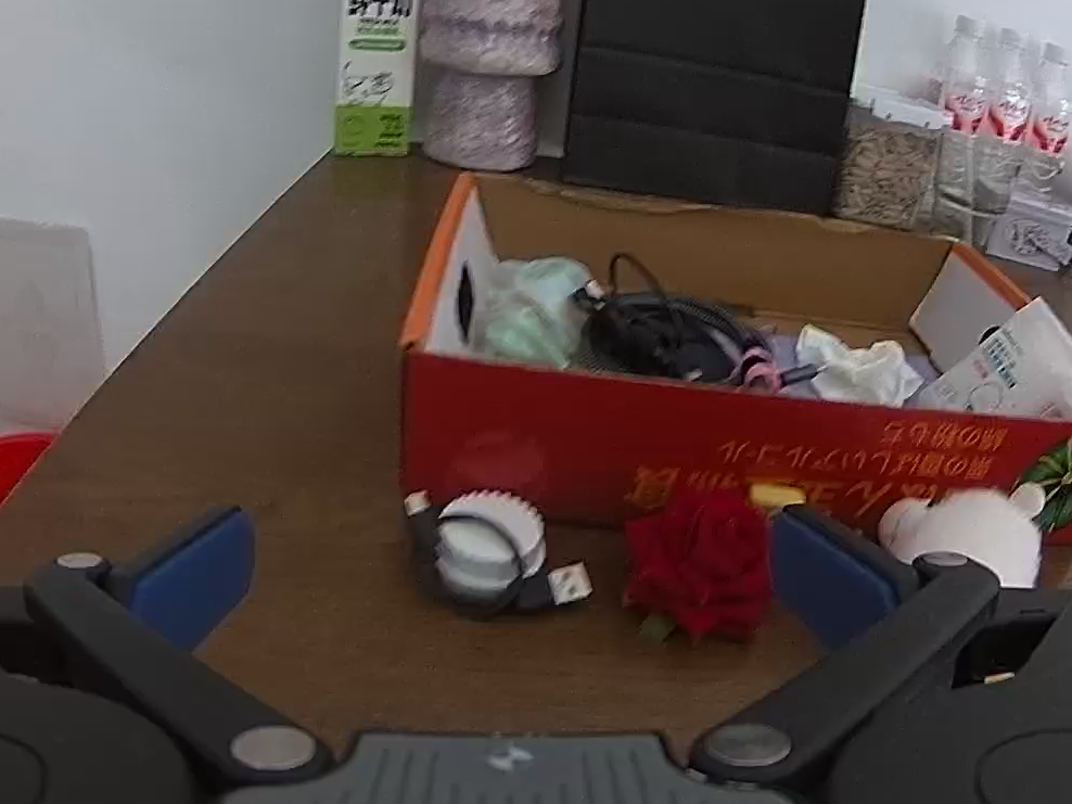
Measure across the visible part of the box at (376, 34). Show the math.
Real span ≈ 7.0 cm
Opposite edges: (341, 32), (416, 37)
Apparent span = √((416 - 341)² + (37 - 32)²) = 75 px
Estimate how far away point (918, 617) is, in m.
0.079
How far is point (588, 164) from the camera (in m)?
0.734
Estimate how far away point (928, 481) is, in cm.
29.4
